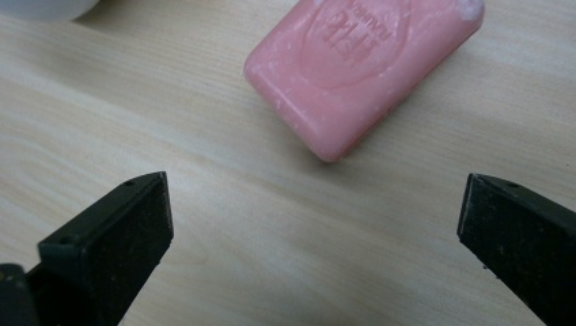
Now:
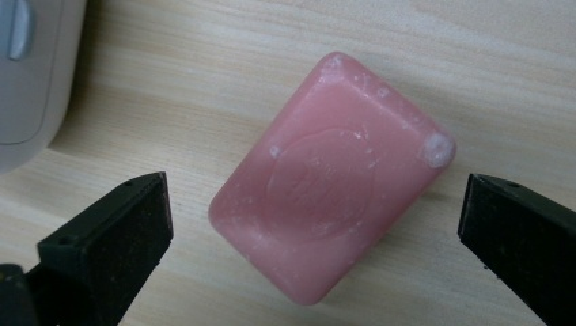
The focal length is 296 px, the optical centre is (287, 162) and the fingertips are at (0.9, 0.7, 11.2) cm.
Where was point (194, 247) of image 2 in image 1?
[216, 127]
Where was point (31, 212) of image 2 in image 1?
[59, 89]
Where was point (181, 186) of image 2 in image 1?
[212, 67]
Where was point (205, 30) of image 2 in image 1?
out of view
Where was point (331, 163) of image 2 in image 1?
[369, 12]
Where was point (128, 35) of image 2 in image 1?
out of view
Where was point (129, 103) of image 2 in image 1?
out of view
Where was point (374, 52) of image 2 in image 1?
out of view
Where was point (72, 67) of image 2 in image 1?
out of view
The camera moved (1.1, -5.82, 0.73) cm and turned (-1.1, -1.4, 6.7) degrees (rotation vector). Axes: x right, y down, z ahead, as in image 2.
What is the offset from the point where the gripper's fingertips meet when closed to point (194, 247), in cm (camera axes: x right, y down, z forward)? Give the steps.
In image 1: (216, 127)
Lens distortion: small
Without the rotation = (216, 127) rotated by (1.1, 1.4, -6.7) degrees = (220, 130)
Disparity in y = 130 − 247 = -117 px
Pixels from centre = 130 − 162 = -32 px
Depth = (focal length × move down − pixels from centre × move ahead) / disparity = (296 × (-5.82) − (-32) × 0.73) / (-117) = (-1722.72 − (-23.36)) / (-117) = -1699.36 / (-117) = 14.5 cm
Right of the camera = (x − centre x) × depth / focal length = (194 − 287) × 14.5 / 296 = -4.6 cm
Down from the camera = (y − centre y) × depth / focal length = (247 − 162) × 14.5 / 296 = 4.2 cm
Offset = (right, down, depth) − fingertips = (-4.6, 4.2, 14.5) − (0.9, 0.7, 11.2) = (-5.5, 3.5, 3.3) cm
Between the fingers? no
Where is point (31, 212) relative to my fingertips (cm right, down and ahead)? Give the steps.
In image 1: (59, 89)
Lens distortion: small
Without the rotation = (59, 89) rotated by (1.1, 1.4, -6.7) degrees = (62, 111)
Disparity in y = 111 − 212 = -101 px
Pixels from centre = 111 − 162 = -51 px
Depth = (focal length × move down − pixels from centre × move ahead) / disparity = (296 × (-5.82) − (-51) × 0.73) / (-101) = (-1722.72 − (-37.23)) / (-101) = -1685.49 / (-101) = 16.7 cm
Right of the camera = (x − centre x) × depth / focal length = (31 − 287) × 16.7 / 296 = -14.4 cm
Down from the camera = (y − centre y) × depth / focal length = (212 − 162) × 16.7 / 296 = 2.8 cm
Offset = (right, down, depth) − fingertips = (-14.4, 2.8, 16.7) − (0.9, 0.7, 11.2) = (-15.3, 2.1, 5.5) cm
Between the fingers? no
